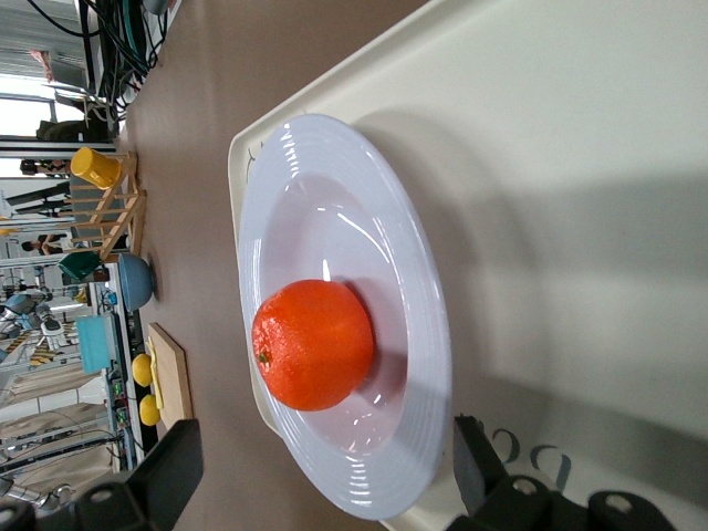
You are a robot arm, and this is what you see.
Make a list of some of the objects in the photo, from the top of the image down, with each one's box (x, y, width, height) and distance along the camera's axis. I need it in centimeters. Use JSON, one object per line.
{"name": "white tray", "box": [229, 0, 479, 530], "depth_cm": 15.1}
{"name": "white plate", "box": [239, 115, 212, 405], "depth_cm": 25.9}
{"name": "yellow cup", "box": [71, 147, 51, 43], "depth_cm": 91.6}
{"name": "blue bowl", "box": [118, 253, 36, 58], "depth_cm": 92.2}
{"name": "orange fruit", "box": [252, 280, 122, 130], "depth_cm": 22.0}
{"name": "wooden cutting board", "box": [148, 323, 46, 106], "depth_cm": 80.4}
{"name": "yellow lemon", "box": [132, 353, 21, 34], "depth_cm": 106.8}
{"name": "yellow lemon", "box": [139, 394, 21, 32], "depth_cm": 109.1}

